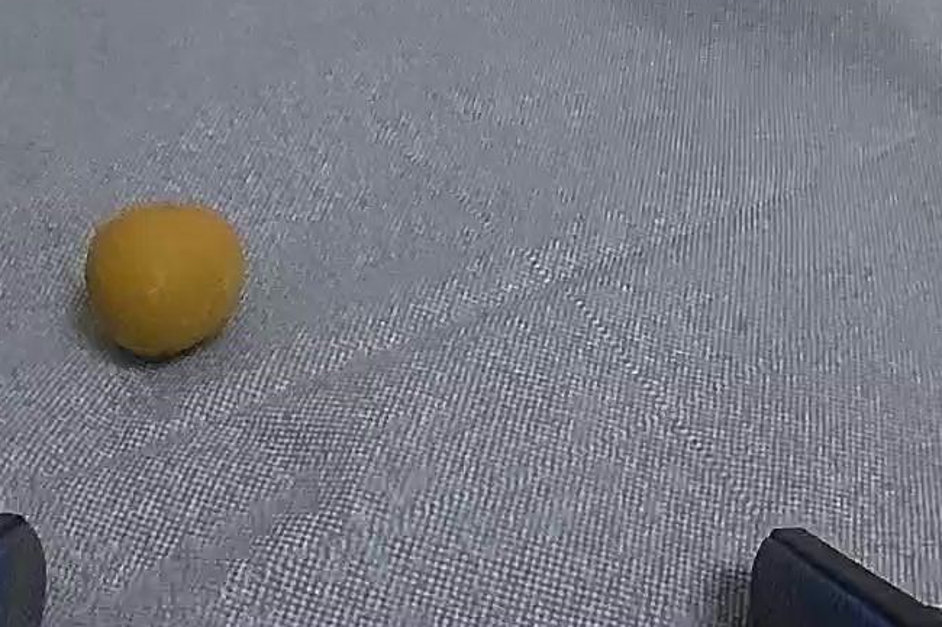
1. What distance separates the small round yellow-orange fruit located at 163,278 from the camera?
17.6cm
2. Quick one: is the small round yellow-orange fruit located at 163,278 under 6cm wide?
yes
